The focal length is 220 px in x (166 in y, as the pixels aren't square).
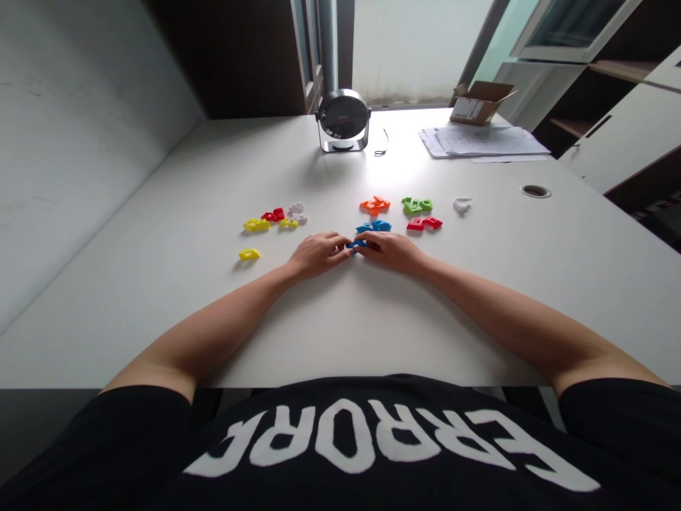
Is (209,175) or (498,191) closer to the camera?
(498,191)

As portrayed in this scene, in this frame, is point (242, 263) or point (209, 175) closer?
point (242, 263)

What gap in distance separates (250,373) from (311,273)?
0.209m

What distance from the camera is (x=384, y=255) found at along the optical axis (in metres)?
0.397

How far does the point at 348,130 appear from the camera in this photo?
638 mm

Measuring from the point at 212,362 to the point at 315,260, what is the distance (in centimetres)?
23.8

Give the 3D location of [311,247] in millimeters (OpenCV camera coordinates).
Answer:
(-51, -18, 385)

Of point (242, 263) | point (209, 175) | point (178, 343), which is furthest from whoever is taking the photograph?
point (209, 175)

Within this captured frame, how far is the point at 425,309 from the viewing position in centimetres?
36.3

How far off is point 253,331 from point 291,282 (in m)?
0.112

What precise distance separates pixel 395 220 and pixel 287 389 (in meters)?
0.448

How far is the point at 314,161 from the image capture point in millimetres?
671

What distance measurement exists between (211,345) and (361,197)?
0.493 metres

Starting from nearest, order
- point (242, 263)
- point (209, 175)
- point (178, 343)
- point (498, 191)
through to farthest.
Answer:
point (178, 343) → point (242, 263) → point (498, 191) → point (209, 175)

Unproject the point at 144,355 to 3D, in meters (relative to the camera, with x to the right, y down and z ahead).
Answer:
(-0.244, 0.165, 0.267)

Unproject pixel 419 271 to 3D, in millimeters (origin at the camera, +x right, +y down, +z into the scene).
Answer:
(129, 34, 366)

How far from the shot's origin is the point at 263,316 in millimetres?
345

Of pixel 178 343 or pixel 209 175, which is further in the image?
pixel 209 175

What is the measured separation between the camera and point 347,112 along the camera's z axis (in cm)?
59.8

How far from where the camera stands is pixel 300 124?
757 mm

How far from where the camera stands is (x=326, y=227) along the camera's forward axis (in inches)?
19.54

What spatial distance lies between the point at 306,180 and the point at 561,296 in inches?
25.49

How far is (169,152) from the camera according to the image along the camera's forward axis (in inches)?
28.02
